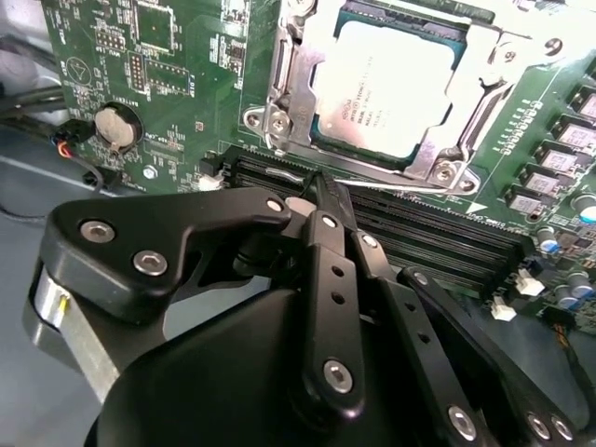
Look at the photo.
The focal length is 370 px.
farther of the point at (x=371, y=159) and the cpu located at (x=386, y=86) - The point at (x=371, y=159)
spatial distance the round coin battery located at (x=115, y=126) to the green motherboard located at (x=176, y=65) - 4.6 centimeters
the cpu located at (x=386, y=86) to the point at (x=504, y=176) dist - 6.3 centimeters
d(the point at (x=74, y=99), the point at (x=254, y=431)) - 18.4 centimeters
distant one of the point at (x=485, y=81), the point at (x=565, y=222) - The point at (x=565, y=222)
